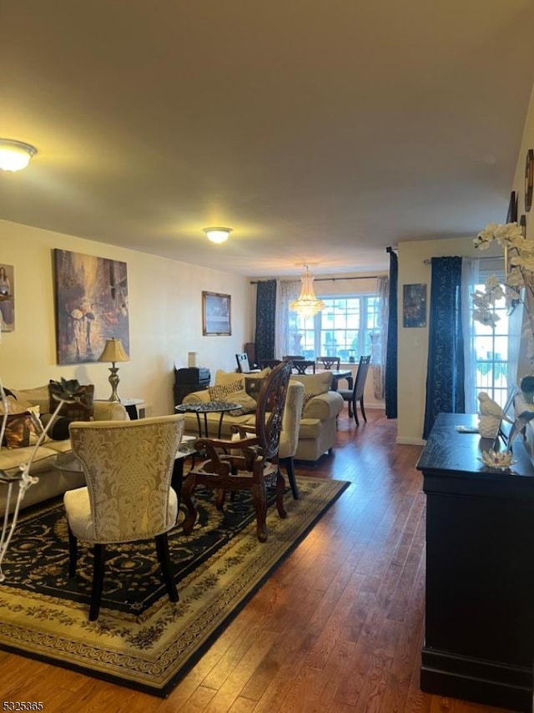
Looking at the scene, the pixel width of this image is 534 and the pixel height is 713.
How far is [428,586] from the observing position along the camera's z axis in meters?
1.95

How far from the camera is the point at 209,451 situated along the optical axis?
11.1ft

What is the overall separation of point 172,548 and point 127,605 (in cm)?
67

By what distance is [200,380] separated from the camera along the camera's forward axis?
7.18 meters

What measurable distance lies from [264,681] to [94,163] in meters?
2.95

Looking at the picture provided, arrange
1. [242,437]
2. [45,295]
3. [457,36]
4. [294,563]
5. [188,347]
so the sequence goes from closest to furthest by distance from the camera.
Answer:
[457,36] → [294,563] → [242,437] → [45,295] → [188,347]

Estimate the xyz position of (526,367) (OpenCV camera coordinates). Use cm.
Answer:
(121, 5, 232)

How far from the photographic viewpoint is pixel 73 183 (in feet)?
11.6

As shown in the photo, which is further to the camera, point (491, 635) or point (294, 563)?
point (294, 563)

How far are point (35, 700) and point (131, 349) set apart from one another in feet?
15.8

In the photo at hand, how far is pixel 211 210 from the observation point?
435cm

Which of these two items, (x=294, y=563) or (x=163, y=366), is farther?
(x=163, y=366)

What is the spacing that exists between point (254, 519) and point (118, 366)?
324 centimetres

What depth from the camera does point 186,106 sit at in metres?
2.36

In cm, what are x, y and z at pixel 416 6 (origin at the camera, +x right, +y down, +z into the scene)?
(50, -117, 166)

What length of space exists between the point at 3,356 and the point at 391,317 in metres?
4.54

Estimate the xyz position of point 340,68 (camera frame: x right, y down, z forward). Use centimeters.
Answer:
(30, -118, 204)

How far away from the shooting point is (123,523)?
2.33m

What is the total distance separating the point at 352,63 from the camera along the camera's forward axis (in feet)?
6.61

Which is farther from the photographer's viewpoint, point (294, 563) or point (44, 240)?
point (44, 240)

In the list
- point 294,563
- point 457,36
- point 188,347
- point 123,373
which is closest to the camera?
point 457,36

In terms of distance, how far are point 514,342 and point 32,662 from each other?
319 cm

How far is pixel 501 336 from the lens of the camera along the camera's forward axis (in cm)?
566
